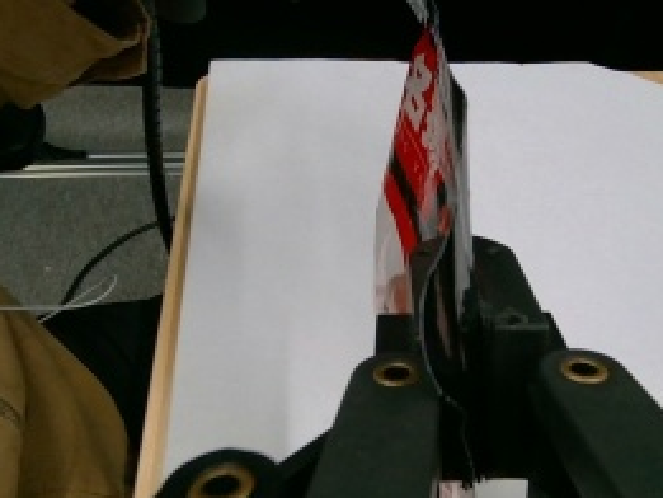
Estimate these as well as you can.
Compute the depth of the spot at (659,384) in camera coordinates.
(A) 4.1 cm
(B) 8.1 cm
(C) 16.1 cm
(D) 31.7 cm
(D) 31.7 cm

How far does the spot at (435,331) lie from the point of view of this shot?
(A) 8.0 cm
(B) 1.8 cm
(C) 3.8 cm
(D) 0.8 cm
(A) 8.0 cm

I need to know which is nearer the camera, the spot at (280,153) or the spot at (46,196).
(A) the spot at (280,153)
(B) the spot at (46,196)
(A) the spot at (280,153)

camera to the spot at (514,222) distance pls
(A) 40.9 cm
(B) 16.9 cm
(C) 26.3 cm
(A) 40.9 cm

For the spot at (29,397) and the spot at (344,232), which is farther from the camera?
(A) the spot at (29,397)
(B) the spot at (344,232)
(B) the spot at (344,232)

